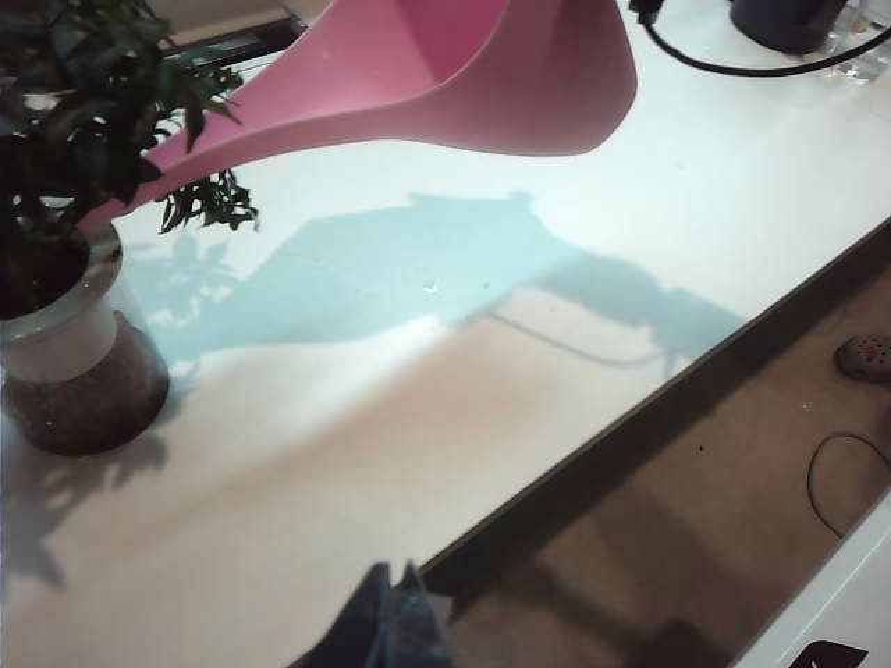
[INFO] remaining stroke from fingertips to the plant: 0.155 metres
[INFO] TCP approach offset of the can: 0.281 metres
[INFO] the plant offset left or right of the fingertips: 0.123 metres to the left
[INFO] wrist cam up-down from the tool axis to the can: 0.035 metres up
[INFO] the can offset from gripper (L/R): 0.009 metres to the right
